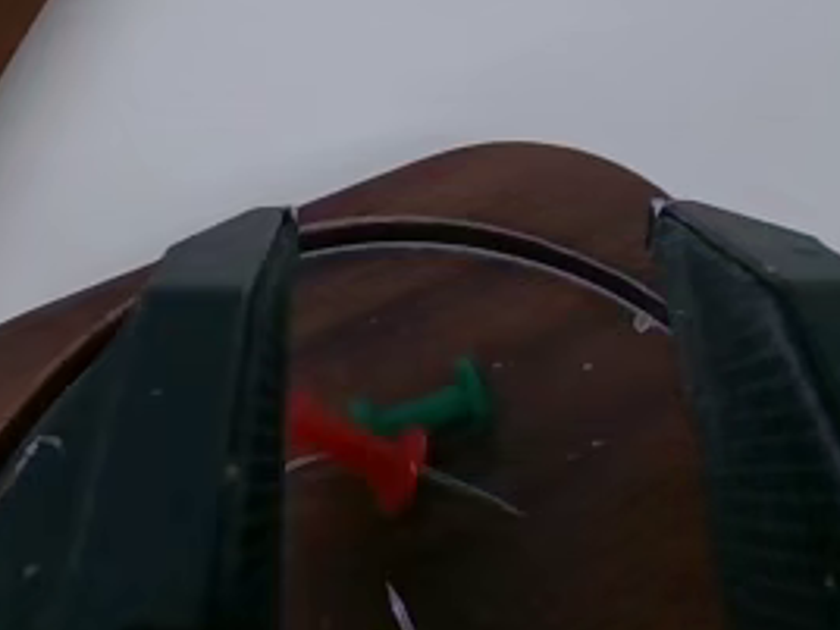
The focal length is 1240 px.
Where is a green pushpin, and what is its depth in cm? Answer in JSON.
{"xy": [462, 402], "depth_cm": 12.3}
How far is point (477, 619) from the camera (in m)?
0.112
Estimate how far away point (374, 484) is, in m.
0.119
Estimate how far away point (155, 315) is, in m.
0.077
